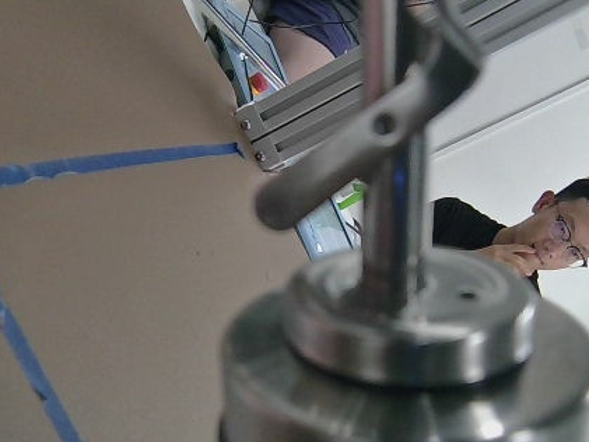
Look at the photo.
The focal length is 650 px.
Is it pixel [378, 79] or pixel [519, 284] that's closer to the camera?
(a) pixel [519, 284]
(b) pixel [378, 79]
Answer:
b
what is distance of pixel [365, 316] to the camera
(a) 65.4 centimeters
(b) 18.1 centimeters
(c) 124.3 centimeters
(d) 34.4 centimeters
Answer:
b
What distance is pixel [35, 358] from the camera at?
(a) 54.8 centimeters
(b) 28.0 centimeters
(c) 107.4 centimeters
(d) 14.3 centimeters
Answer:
b
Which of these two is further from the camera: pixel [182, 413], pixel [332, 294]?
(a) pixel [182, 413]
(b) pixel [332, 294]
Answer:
a
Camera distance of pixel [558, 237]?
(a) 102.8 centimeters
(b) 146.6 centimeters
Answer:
b
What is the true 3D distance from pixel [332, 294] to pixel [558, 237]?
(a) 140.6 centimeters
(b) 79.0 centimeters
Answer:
a
